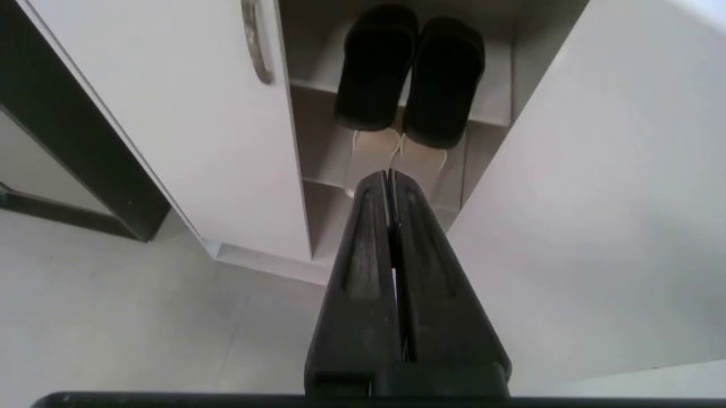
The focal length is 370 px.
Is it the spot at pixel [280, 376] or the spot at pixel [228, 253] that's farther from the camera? The spot at pixel [228, 253].
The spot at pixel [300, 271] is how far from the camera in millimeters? Around 908 mm.
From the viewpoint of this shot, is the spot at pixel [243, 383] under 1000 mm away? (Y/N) Y.
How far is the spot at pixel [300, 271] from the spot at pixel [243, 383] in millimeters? Around 272 mm.
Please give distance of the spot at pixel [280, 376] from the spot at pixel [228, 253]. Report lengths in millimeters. Around 324 mm.
